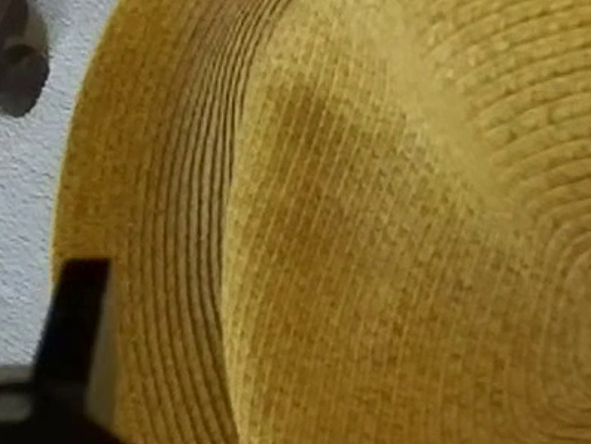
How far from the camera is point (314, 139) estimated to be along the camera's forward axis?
10.85 inches

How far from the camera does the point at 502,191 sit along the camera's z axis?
9.73 inches

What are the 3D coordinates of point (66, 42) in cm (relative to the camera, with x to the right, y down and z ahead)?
(-25.0, -19.5, 116.3)

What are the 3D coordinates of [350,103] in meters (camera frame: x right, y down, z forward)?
(0.013, -0.029, 0.265)

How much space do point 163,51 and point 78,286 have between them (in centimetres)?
21.1

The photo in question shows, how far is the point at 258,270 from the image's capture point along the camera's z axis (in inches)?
11.32

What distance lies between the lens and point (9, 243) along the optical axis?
117.4 centimetres

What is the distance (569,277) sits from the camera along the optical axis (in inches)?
9.67

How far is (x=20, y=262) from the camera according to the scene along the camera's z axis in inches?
45.95

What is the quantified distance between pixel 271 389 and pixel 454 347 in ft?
0.155

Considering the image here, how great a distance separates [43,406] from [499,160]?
0.151m

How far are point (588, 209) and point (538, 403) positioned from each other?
1.72 inches

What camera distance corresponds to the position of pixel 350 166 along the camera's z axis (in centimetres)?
27.0

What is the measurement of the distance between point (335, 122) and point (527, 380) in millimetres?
75

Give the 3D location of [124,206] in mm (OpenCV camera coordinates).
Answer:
(-56, -5, 355)

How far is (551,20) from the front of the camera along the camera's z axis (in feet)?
0.758

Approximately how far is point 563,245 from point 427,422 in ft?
0.168

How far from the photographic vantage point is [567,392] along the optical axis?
0.241 meters
